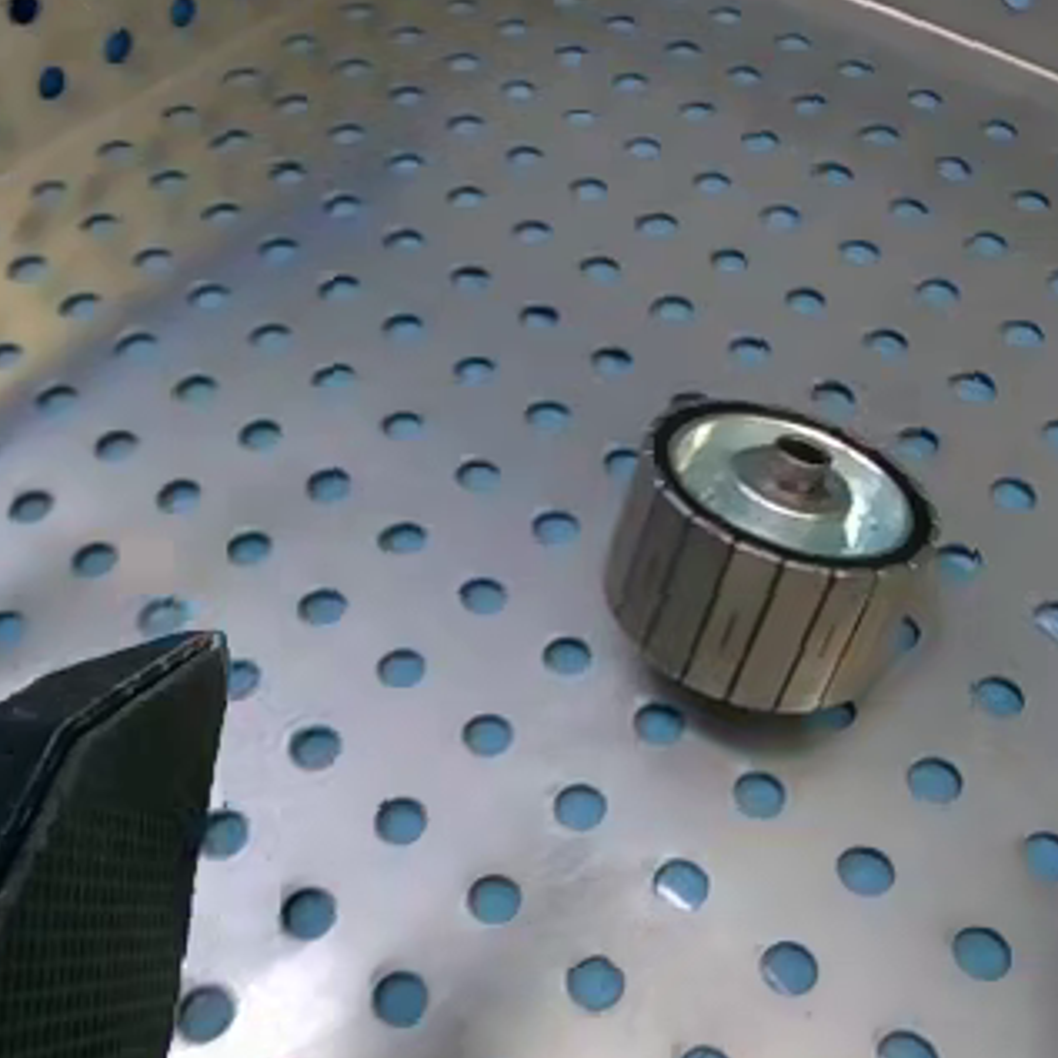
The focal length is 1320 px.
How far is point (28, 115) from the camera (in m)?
0.233
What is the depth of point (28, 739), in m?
0.078
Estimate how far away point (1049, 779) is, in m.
0.162
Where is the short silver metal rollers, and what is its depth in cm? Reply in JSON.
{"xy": [765, 569], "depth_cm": 15.3}
